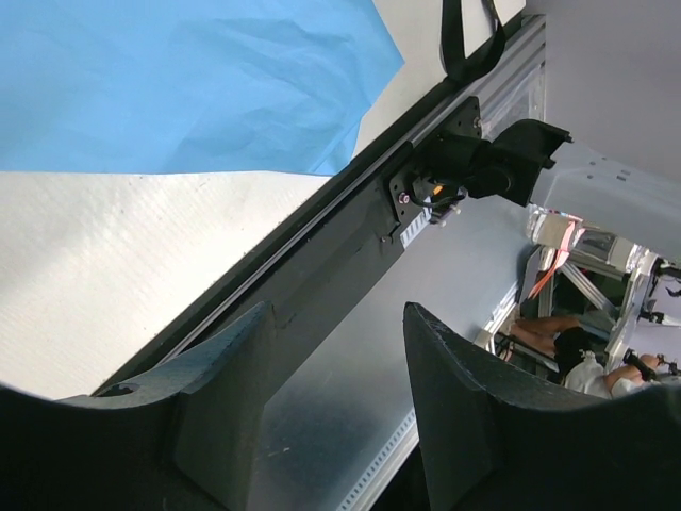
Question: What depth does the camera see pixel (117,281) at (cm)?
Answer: Roughly 30.9 centimetres

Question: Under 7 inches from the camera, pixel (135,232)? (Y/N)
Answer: N

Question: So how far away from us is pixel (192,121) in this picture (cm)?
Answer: Roughly 24.5 centimetres

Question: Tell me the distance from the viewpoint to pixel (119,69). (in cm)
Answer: Roughly 21.6 centimetres

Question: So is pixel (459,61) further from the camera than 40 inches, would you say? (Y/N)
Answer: N

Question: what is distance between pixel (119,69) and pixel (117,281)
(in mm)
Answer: Roughly 157 millimetres

